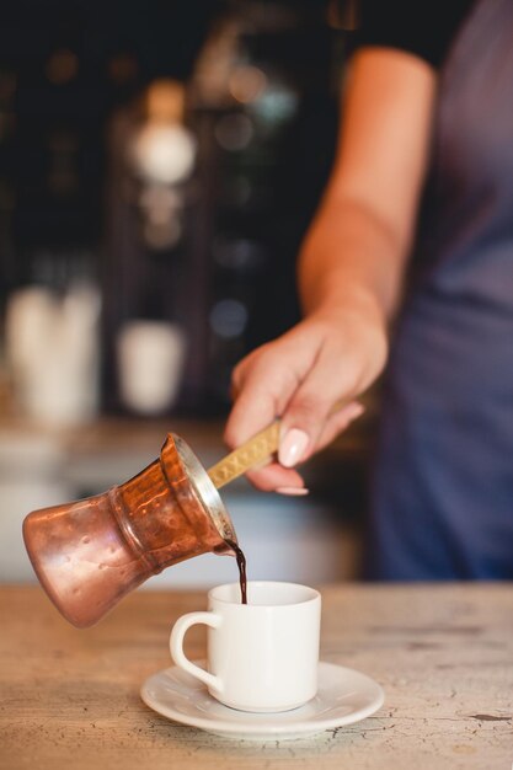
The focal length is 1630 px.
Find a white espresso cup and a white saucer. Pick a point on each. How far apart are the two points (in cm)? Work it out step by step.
White espresso cup: pixel (257, 646), depth ≈ 85.7 cm
White saucer: pixel (286, 725), depth ≈ 82.1 cm
Offset in the image plane ≈ 3.7 cm
Depth offset = 85.7 − 82.1 = 3.6 cm
Straight-line distance = √(offset in the image plane² + depth offset²) = √(3.7² + 3.6²) = 5.2 cm
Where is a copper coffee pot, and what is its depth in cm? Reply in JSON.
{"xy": [137, 528], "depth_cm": 85.3}
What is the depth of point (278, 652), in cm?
85.7
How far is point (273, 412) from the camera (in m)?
0.980
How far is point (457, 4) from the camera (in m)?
1.260
